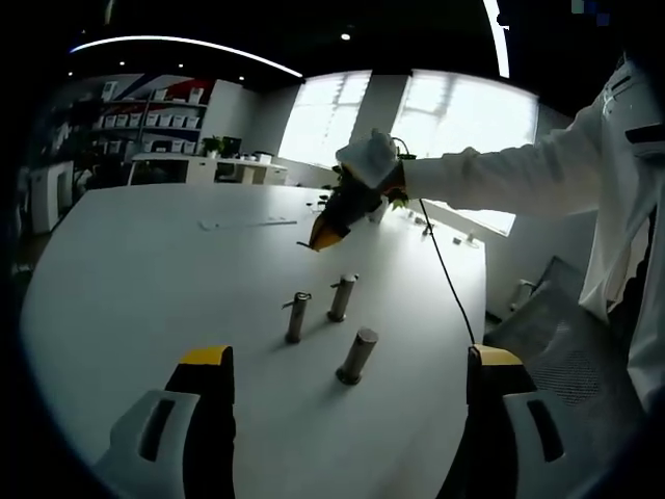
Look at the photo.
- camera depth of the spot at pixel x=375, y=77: 2.5 meters
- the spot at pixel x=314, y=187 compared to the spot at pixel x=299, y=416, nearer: the spot at pixel x=299, y=416
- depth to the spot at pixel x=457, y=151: 2.1 meters
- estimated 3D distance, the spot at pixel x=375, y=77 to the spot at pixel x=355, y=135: 1.0 meters
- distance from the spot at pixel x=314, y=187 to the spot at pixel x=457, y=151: 2.3 meters
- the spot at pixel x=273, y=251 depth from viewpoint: 0.4 meters
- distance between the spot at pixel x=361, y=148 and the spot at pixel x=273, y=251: 0.3 meters
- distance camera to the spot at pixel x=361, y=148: 0.3 meters
